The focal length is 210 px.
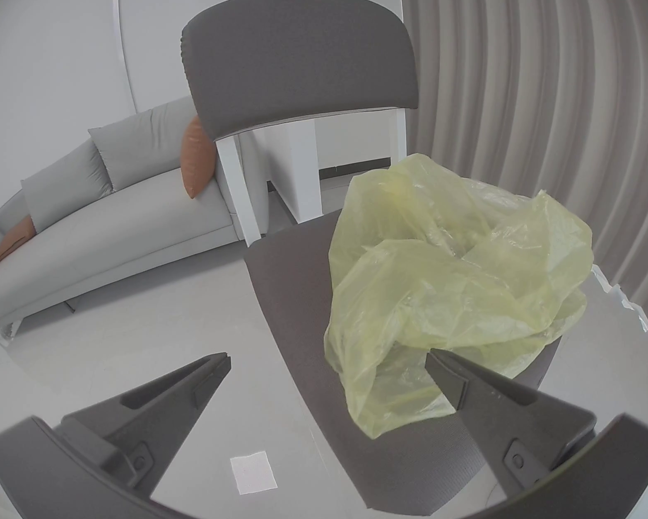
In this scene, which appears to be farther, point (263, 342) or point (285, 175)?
point (285, 175)

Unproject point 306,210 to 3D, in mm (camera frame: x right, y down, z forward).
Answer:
(-85, -232, 1012)

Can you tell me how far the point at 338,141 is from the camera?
155.6 cm

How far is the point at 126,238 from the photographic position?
2.134 feet

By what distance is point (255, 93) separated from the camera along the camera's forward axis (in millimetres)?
225

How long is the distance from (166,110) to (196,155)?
0.597 metres

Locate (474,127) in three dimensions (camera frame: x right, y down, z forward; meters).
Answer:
(1.021, -0.877, 1.109)

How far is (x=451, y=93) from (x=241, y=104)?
1.686 meters

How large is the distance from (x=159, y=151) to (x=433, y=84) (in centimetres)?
190.0

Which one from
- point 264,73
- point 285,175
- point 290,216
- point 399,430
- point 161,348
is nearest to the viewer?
point 399,430

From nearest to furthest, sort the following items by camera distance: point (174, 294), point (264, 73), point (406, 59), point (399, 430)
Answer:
point (399, 430)
point (264, 73)
point (406, 59)
point (174, 294)

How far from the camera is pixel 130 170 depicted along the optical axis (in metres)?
0.826

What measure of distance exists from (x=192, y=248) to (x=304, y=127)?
697 mm

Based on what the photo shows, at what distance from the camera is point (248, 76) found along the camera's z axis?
0.685 ft

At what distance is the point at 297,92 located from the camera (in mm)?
247

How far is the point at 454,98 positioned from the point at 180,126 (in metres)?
1.752

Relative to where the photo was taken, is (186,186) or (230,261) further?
(230,261)

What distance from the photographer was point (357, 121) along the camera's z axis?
149.3 cm

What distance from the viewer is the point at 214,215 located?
77.9 centimetres

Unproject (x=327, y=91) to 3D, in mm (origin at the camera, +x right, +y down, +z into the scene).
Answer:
(6, -246, 263)

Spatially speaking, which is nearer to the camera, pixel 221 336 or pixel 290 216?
pixel 221 336

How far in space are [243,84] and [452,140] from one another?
1674 millimetres

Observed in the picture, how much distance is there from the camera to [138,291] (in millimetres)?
874
